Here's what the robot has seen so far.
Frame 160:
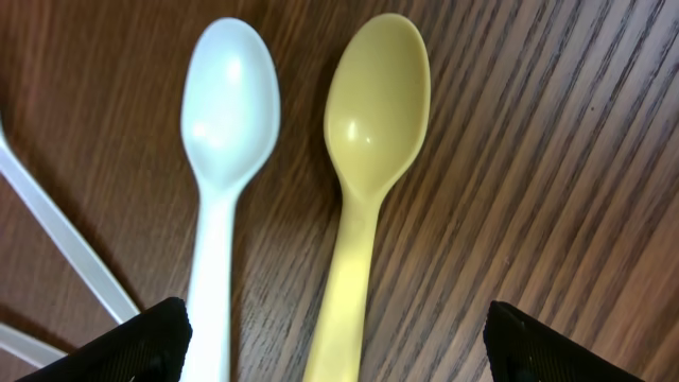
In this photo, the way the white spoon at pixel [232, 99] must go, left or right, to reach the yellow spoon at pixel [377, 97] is right.
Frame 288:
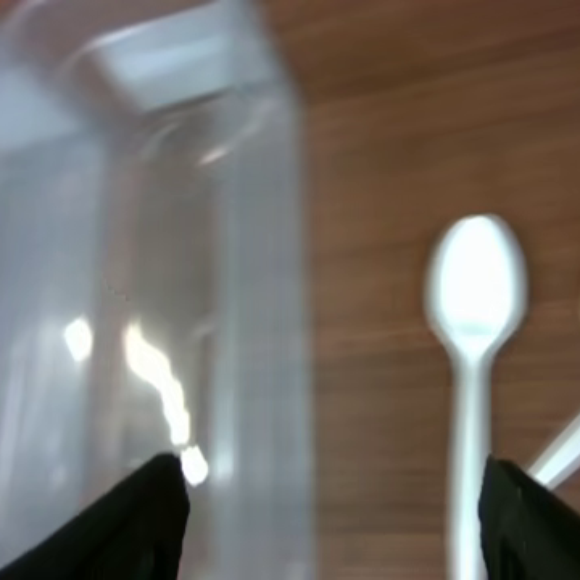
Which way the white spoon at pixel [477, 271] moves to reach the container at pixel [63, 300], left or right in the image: left.
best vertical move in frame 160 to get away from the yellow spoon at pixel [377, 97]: down
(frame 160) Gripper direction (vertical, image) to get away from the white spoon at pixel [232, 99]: down.
